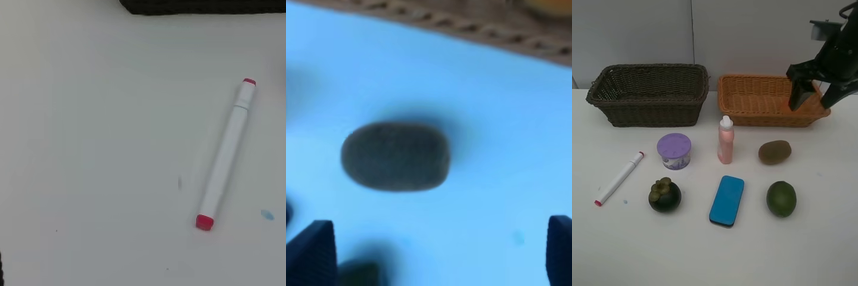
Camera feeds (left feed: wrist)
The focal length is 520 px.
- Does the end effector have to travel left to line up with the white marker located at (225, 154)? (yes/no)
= no
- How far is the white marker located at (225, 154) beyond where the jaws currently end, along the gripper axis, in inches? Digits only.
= 15.3
